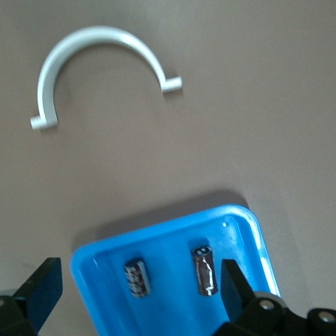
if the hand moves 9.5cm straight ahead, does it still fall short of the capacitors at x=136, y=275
yes
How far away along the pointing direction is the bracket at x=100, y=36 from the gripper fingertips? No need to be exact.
18cm
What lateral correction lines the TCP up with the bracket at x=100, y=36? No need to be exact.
6cm to the left
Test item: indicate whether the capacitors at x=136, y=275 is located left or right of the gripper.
left
